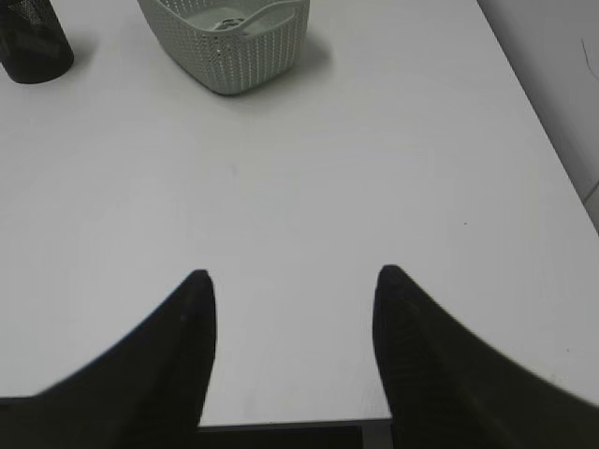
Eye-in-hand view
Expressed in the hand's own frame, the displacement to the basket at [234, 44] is 5.5 cm to the left, 3.1 cm up and 38.9 cm forward.
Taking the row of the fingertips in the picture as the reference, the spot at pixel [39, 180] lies above it.
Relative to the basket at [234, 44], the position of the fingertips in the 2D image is lower.
